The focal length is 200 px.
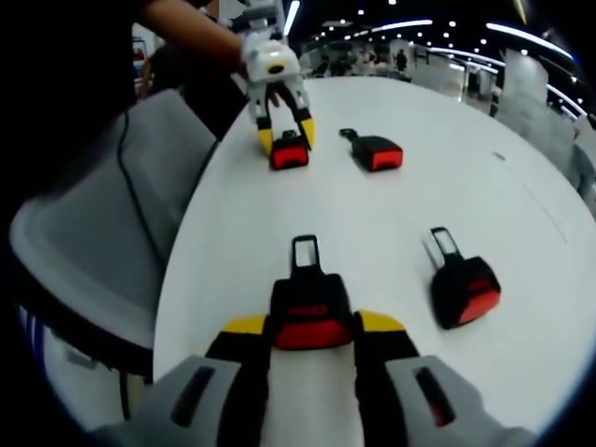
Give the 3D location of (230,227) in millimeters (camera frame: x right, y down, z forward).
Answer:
(-72, 4, 203)

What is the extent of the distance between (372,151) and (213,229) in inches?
8.05

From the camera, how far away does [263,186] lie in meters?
0.245

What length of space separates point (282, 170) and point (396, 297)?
212 mm

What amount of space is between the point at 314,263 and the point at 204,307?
0.100 m

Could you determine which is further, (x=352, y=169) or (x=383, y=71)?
(x=383, y=71)

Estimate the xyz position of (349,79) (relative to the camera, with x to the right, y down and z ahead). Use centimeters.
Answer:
(34.9, -102.3, 109.3)

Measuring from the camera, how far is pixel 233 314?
136 millimetres

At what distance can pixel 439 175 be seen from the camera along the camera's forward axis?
21.8 centimetres

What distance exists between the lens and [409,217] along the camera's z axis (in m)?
0.176

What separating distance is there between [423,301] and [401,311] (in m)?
0.020

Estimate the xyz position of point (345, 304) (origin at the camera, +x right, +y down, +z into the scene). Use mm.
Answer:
(28, 48, 109)

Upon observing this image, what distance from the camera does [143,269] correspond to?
162 millimetres

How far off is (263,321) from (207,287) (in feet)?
0.283

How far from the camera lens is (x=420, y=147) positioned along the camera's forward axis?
27.7cm

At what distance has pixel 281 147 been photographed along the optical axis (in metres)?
0.247

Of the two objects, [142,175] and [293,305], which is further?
[142,175]

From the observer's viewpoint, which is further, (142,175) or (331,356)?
(142,175)

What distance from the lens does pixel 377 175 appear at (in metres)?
0.230

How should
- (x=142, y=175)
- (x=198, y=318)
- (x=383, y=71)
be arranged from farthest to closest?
1. (x=383, y=71)
2. (x=142, y=175)
3. (x=198, y=318)

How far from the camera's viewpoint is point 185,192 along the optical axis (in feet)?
0.934

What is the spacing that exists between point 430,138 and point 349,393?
42.3 centimetres

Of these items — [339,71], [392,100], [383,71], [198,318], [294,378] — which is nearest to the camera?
[294,378]
